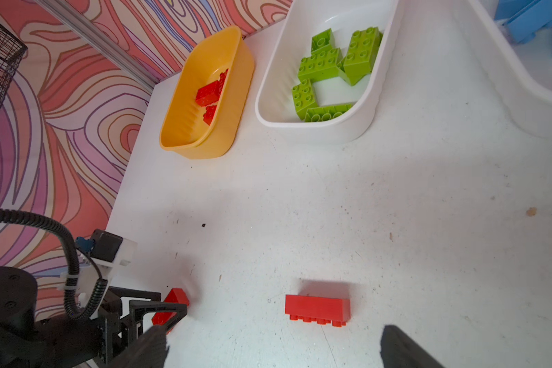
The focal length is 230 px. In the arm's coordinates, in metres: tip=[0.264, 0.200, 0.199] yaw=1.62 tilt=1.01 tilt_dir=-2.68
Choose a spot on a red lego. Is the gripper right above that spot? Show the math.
Red lego: pixel (321, 311)
Where the gripper would land: (366, 324)
Gap right in the picture ≈ -0.034 m
Gap up in the picture ≈ 0.012 m
Picture right, in the arm's axes = (cos(yaw), sin(yaw)) = (cos(1.62), sin(1.62)) = (-0.049, 0.999)
Picture up, in the arm's axes = (-sin(yaw), cos(yaw)) = (-0.999, -0.049)
Move = gap right · picture right + gap up · picture up = -0.034 · (-0.049, 0.999) + 0.012 · (-0.999, -0.049) = (-0.010, -0.035) m
Goal = tip + move = (0.264, 0.200) + (-0.010, -0.035) = (0.254, 0.165) m
Length of the move = √((-0.010)² + (-0.035)²) = 0.036 m
Lined up (within 0.02 m)? 0.036 ≥ 0.02, so no
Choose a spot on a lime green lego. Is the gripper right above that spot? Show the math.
Lime green lego: pixel (319, 68)
Where the gripper would land: (366, 324)
Gap right in the picture ≈ -0.004 m
Gap up in the picture ≈ 0.325 m
Picture right, in the arm's axes = (cos(yaw), sin(yaw)) = (cos(1.62), sin(1.62)) = (-0.049, 0.999)
Picture up, in the arm's axes = (-sin(yaw), cos(yaw)) = (-0.999, -0.049)
Move = gap right · picture right + gap up · picture up = -0.004 · (-0.049, 0.999) + 0.325 · (-0.999, -0.049) = (-0.324, -0.020) m
Goal = tip + move = (0.264, 0.200) + (-0.324, -0.020) = (-0.060, 0.180) m
Length of the move = √((-0.324)² + (-0.020)²) = 0.325 m
Lined up (within 0.02 m)? 0.325 ≥ 0.02, so no
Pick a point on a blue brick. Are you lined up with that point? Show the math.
Blue brick: pixel (540, 15)
Where the gripper would land: (366, 324)
Gap right in the picture ≈ 0.197 m
Gap up in the picture ≈ 0.234 m
Picture right, in the arm's axes = (cos(yaw), sin(yaw)) = (cos(1.62), sin(1.62)) = (-0.049, 0.999)
Picture up, in the arm's axes = (-sin(yaw), cos(yaw)) = (-0.999, -0.049)
Move = gap right · picture right + gap up · picture up = 0.197 · (-0.049, 0.999) + 0.234 · (-0.999, -0.049) = (-0.243, 0.185) m
Goal = tip + move = (0.264, 0.200) + (-0.243, 0.185) = (0.021, 0.385) m
Length of the move = √((-0.243)² + 0.185²) = 0.305 m
Lined up (within 0.02 m)? 0.305 ≥ 0.02, so no
